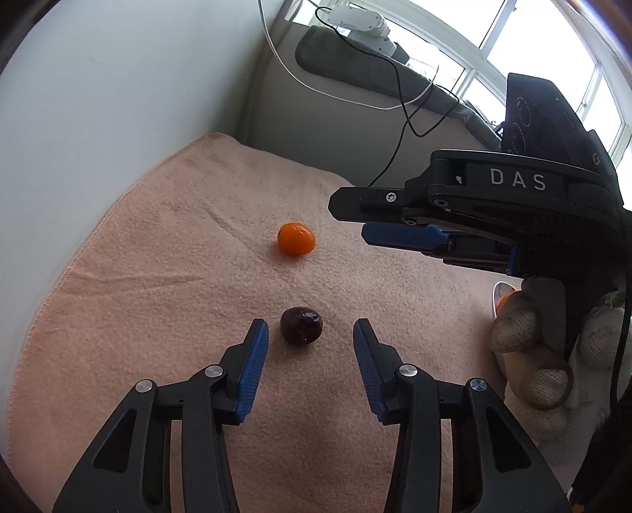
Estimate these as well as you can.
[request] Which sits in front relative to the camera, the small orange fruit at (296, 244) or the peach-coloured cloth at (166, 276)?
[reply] the peach-coloured cloth
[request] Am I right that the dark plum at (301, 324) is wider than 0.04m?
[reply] no
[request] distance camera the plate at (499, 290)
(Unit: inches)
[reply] about 9.2in
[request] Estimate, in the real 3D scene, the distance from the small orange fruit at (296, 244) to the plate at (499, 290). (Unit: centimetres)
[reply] about 25.5cm
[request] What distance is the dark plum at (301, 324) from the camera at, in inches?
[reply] about 5.1in
